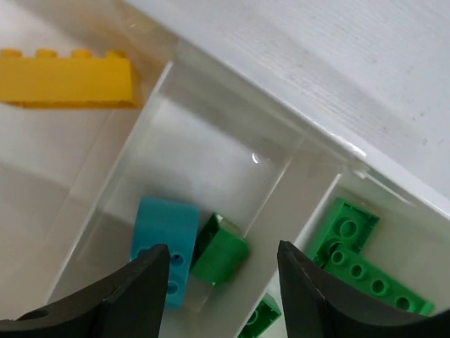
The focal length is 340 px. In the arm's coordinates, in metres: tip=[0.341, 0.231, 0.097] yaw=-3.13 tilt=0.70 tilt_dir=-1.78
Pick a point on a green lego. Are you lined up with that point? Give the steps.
Green lego: at (268, 313)
Where the gripper would land if lowered vertically: (212, 226)
Gap right in the picture ≈ 0.034 m
Gap up in the picture ≈ -0.060 m
Picture right, in the arm's axes = (cos(yaw), sin(yaw)) = (cos(-3.13), sin(-3.13)) = (-1.000, -0.012)
Picture up, in the arm's axes = (-sin(yaw), cos(yaw)) = (0.012, -1.000)
Move = gap right × picture right + gap up × picture up = 0.034 × (-1.000, -0.012) + (-0.060) × (0.012, -1.000) = (-0.035, 0.060) m
Target = tip + move = (0.341, 0.231) + (-0.035, 0.060) = (0.306, 0.291) m
Length of the move = √((-0.035)² + 0.060²) = 0.069 m
Lined up (within 0.02 m)? 0.069 ≥ 0.02, so no
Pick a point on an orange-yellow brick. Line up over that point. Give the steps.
Orange-yellow brick: at (79, 80)
Where the gripper would land if lowered vertically: (212, 226)
Gap right in the picture ≈ -0.061 m
Gap up in the picture ≈ 0.076 m
Picture right, in the arm's axes = (cos(yaw), sin(yaw)) = (cos(-3.13), sin(-3.13)) = (-1.000, -0.012)
Picture up, in the arm's axes = (-sin(yaw), cos(yaw)) = (0.012, -1.000)
Move = gap right × picture right + gap up × picture up = -0.061 × (-1.000, -0.012) + 0.076 × (0.012, -1.000) = (0.062, -0.075) m
Target = tip + move = (0.341, 0.231) + (0.062, -0.075) = (0.403, 0.156) m
Length of the move = √(0.062² + (-0.075)²) = 0.097 m
Lined up to begin with (within 0.02 m)? 0.097 ≥ 0.02, so no
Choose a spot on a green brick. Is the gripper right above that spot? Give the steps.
Green brick: at (347, 225)
Where the gripper would land if lowered vertically: (212, 226)
Gap right in the picture ≈ 0.091 m
Gap up in the picture ≈ -0.009 m
Picture right, in the arm's axes = (cos(yaw), sin(yaw)) = (cos(-3.13), sin(-3.13)) = (-1.000, -0.012)
Picture up, in the arm's axes = (-sin(yaw), cos(yaw)) = (0.012, -1.000)
Move = gap right × picture right + gap up × picture up = 0.091 × (-1.000, -0.012) + (-0.009) × (0.012, -1.000) = (-0.091, 0.008) m
Target = tip + move = (0.341, 0.231) + (-0.091, 0.008) = (0.250, 0.239) m
Length of the move = √((-0.091)² + 0.008²) = 0.091 m
Lined up (within 0.02 m)? 0.091 ≥ 0.02, so no
